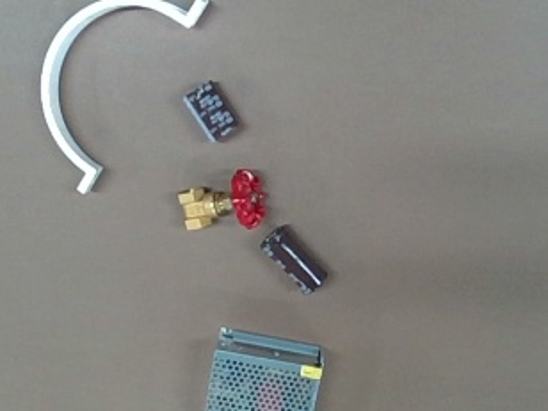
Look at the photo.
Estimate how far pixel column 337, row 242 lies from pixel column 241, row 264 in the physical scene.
91 mm
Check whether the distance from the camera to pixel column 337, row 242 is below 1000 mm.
yep
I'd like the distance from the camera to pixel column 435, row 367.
656 mm or so.
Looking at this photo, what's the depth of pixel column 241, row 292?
About 649 mm from the camera.
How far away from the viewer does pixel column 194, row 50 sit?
I'd say 607 mm.
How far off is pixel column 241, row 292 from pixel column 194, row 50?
Approximately 225 mm.
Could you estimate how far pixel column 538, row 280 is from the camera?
It's 636 mm away.
